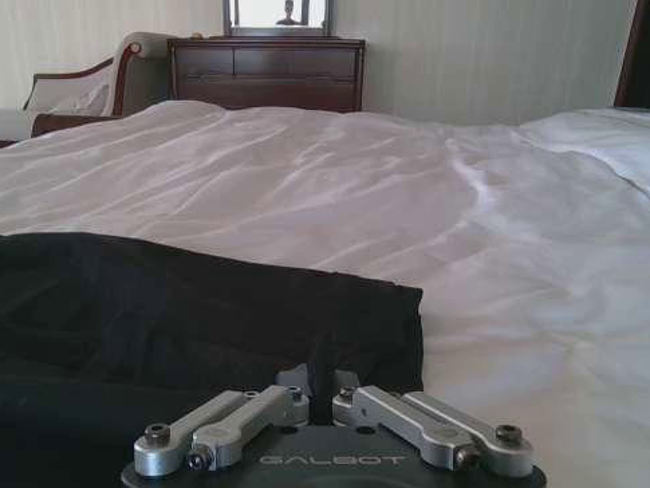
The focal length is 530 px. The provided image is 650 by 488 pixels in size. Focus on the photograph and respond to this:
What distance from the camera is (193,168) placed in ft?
2.648

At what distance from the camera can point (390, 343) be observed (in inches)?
14.02

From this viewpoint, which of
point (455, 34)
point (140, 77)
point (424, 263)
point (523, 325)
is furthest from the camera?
point (455, 34)

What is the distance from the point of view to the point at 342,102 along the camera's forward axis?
3.100 meters

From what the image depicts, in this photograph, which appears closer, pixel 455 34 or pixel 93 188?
pixel 93 188

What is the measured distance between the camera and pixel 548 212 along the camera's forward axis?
661mm

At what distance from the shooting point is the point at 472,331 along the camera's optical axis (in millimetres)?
393

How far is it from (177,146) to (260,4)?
9.123 feet

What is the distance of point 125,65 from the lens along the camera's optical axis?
9.468 ft

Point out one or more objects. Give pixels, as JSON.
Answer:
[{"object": "T-shirt", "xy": [133, 323]}]

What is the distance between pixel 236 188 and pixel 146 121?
0.707 meters

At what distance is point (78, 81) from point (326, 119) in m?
2.703

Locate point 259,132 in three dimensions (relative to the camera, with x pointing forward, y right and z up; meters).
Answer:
(1.180, -0.148, 0.250)

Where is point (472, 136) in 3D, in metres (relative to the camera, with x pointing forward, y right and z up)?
(1.461, 0.395, 0.291)

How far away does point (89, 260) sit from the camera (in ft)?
1.378

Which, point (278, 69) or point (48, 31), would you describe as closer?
point (278, 69)

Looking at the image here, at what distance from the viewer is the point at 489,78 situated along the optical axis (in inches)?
135.71

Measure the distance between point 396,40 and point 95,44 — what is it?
2041 millimetres
